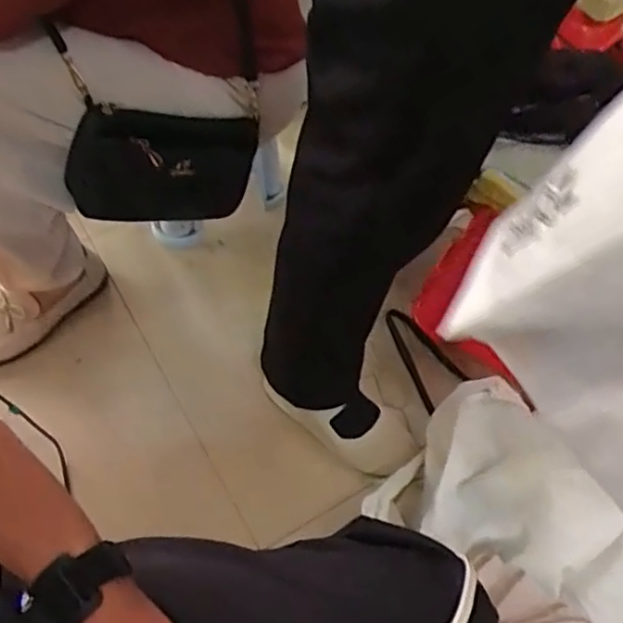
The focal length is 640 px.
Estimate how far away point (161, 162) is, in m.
0.75
